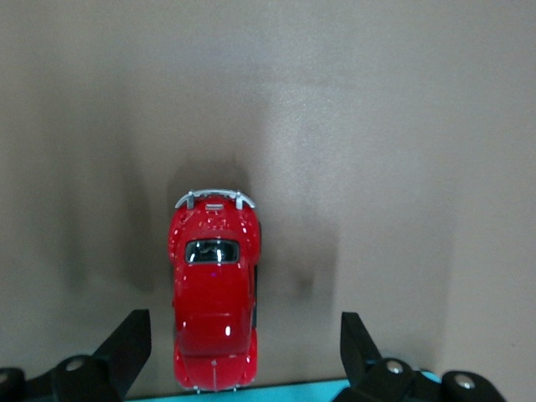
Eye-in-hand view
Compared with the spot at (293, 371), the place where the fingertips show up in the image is higher.
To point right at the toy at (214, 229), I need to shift 1 cm to the left and 5 cm up.
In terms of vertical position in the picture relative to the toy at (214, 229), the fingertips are further down.
